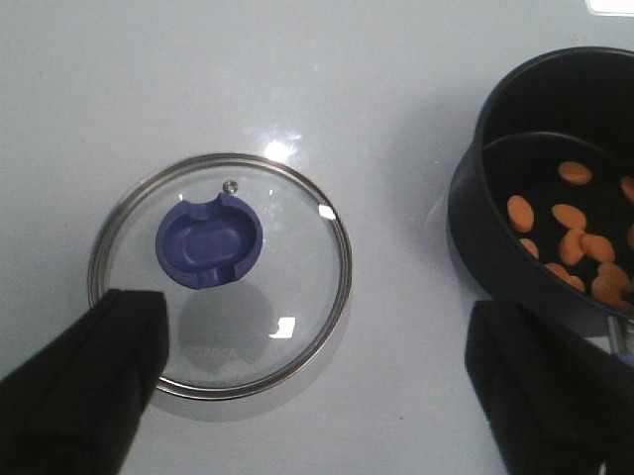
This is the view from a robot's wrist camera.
- How far is the surface at (455, 406) to the surface at (223, 212), in mm? Return JSON.
- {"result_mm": 187}
- For this image, determine the depth of the surface at (271, 332). Answer in mm. Return JSON.
- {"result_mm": 317}
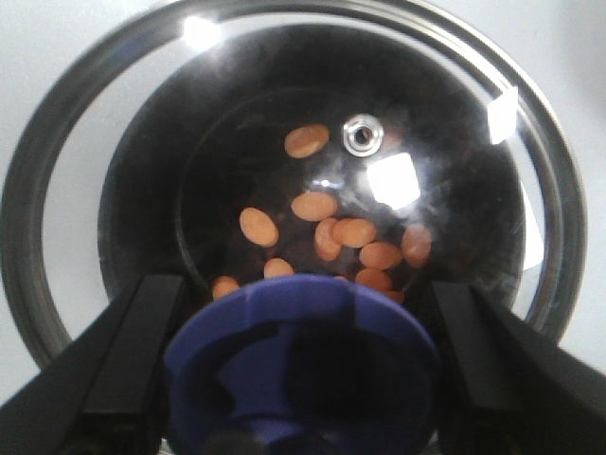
- How far is the surface at (520, 76) to the surface at (298, 291), in mm? Return JSON.
- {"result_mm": 120}
- For this image, determine the depth of the surface at (265, 166). Answer in mm. Return JSON.
- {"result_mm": 259}
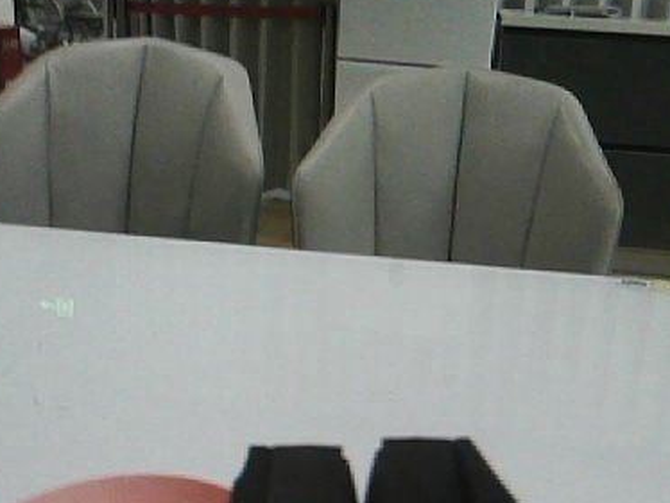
- How far is the surface at (120, 101) to the surface at (171, 190), in mm? Return JSON.
- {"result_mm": 174}
- For this image, determine the depth of the surface at (509, 246). Answer in mm. Return JSON.
- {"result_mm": 1319}
